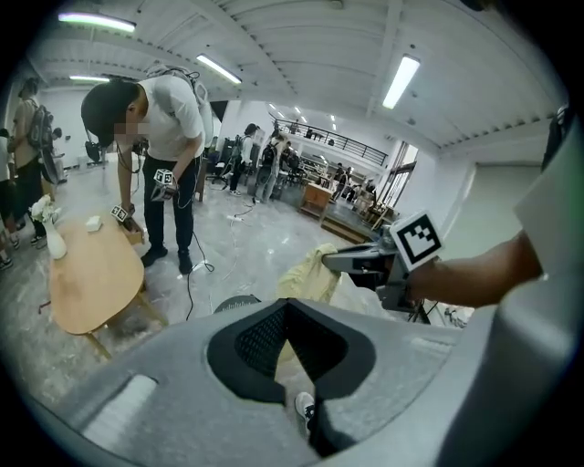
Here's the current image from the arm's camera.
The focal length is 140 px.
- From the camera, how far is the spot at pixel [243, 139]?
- 8.0 feet or so.
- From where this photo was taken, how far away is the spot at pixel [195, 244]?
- Roughly 4.3 feet from the viewpoint.
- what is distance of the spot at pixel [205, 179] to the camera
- Roughly 10.8 feet from the viewpoint.
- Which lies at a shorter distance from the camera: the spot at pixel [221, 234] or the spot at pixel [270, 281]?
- The spot at pixel [270, 281] is closest.
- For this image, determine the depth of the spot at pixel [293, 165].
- Maybe 15.1 feet.
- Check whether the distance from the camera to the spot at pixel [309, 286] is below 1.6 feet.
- Yep
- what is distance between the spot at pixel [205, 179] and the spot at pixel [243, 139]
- Estimated: 5.4 feet.
